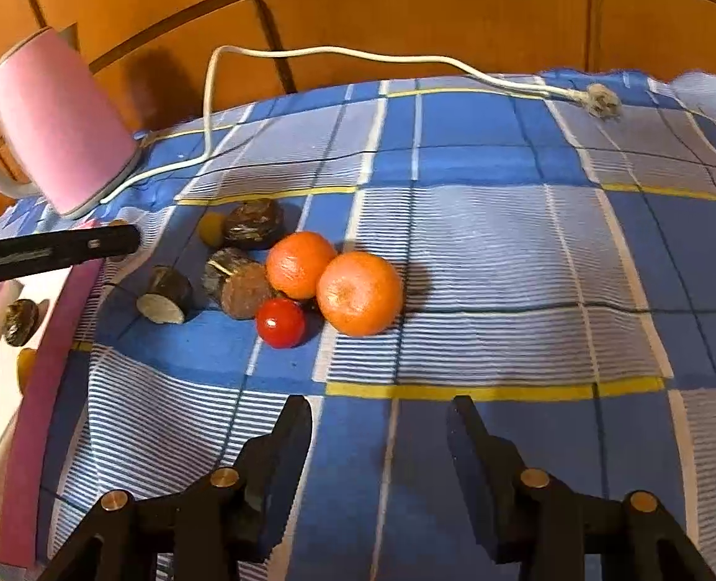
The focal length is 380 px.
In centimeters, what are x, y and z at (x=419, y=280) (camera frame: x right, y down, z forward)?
(3.4, -0.6, 21.1)

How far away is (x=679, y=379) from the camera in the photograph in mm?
134

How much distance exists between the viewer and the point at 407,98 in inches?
13.85

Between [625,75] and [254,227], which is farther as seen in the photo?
[625,75]

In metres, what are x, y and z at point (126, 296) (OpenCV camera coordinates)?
(-0.164, 0.003, 0.234)

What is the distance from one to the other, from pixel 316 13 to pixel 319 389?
424 millimetres

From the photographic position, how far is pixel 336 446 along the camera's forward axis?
6.24 inches

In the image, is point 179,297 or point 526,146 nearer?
point 179,297

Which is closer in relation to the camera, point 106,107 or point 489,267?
point 489,267

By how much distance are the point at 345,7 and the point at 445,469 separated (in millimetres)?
462

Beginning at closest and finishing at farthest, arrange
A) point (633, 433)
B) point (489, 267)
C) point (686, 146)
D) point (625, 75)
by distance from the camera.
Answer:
point (633, 433) → point (489, 267) → point (686, 146) → point (625, 75)

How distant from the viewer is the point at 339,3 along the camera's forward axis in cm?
35.4

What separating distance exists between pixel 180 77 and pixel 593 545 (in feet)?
2.00

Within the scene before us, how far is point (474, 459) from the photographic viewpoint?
0.09 meters

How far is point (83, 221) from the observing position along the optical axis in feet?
1.22

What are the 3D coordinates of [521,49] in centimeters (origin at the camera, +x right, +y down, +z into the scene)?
(18.8, -28.8, 35.7)

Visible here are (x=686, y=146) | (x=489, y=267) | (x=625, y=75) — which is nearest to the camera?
(x=489, y=267)

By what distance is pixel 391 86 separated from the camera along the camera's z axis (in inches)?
14.72

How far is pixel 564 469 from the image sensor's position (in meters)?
0.13

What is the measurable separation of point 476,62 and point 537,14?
101 mm

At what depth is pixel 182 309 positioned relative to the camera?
0.22 metres

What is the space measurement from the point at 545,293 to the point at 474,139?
0.16 metres

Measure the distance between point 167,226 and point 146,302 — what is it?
11.0 centimetres
